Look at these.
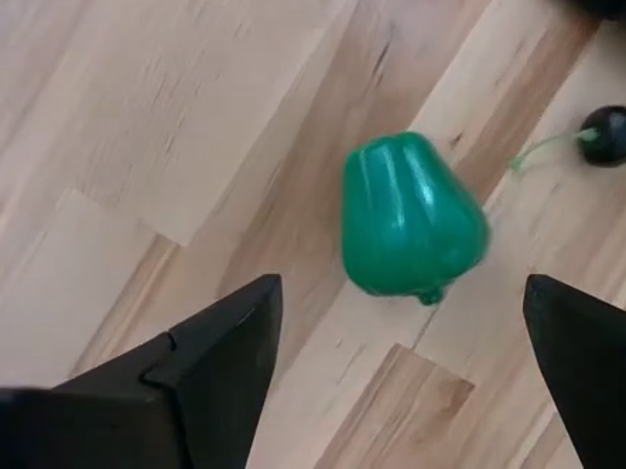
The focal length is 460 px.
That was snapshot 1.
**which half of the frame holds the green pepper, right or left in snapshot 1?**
right

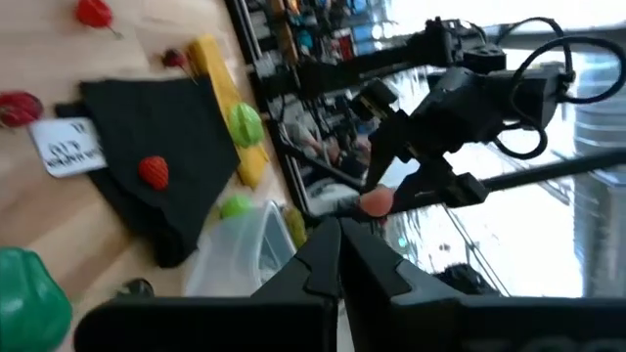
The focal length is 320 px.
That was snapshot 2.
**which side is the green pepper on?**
left

